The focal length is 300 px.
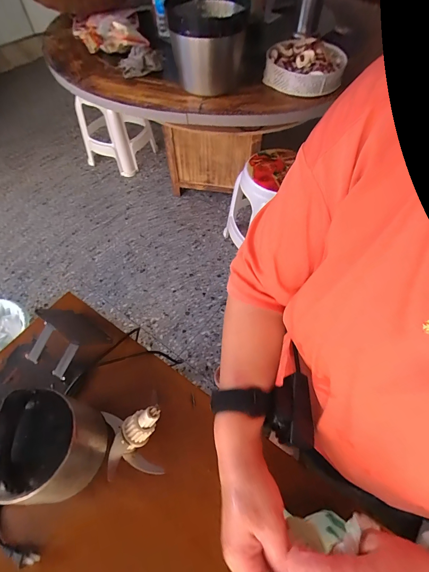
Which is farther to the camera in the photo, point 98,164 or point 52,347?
point 98,164

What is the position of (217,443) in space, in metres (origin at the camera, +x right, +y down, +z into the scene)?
(0.003, 0.150, 0.281)

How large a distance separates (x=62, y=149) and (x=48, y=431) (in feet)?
7.557

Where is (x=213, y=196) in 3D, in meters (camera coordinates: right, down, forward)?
(-0.008, -0.560, 1.841)

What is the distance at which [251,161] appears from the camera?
1234 millimetres

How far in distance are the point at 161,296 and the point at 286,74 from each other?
98.5cm

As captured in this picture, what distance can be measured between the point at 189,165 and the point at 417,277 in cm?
169.3

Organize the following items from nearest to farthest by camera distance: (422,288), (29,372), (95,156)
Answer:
(422,288)
(29,372)
(95,156)

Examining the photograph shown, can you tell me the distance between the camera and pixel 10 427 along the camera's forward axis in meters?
0.363

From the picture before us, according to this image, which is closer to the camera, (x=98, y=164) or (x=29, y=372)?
(x=29, y=372)

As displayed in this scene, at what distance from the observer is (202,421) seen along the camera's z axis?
22.70 inches

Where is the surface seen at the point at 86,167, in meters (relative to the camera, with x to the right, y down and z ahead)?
(-0.874, -0.806, 2.017)

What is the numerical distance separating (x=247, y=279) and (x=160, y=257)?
129.3 centimetres

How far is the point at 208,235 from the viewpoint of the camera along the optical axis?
1.655 metres

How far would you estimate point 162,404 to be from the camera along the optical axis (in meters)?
0.571

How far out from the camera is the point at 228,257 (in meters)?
1.550

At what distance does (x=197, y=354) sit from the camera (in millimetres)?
1247

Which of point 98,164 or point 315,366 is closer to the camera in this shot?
point 315,366

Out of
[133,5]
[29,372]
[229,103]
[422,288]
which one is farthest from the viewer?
[133,5]

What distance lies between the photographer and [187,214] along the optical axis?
69.26 inches

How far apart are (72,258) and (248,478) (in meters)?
1.534

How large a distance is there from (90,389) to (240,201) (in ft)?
4.060

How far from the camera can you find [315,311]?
9.70 inches
